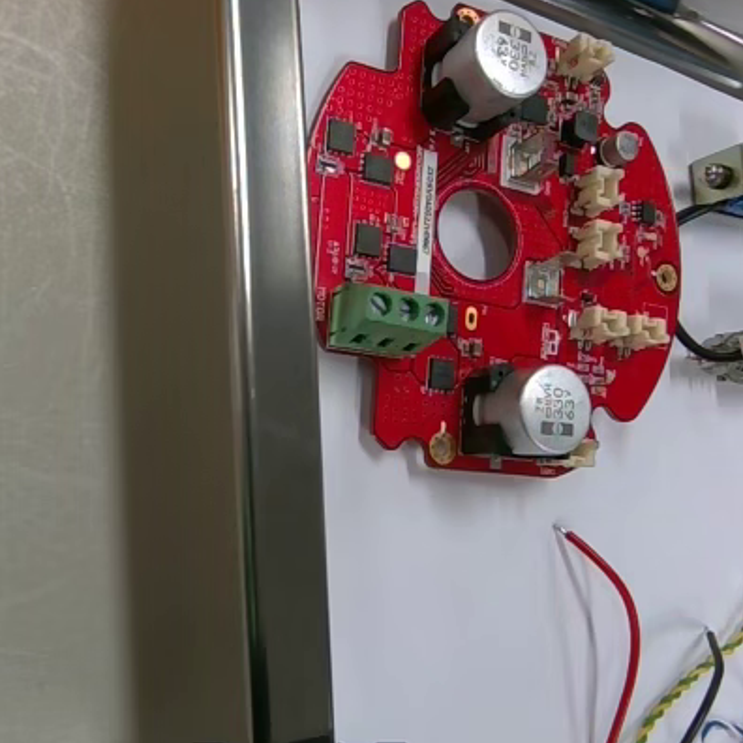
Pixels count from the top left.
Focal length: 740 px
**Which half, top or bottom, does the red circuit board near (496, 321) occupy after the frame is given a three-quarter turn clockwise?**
Top.

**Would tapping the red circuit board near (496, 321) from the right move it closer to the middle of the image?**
Yes.

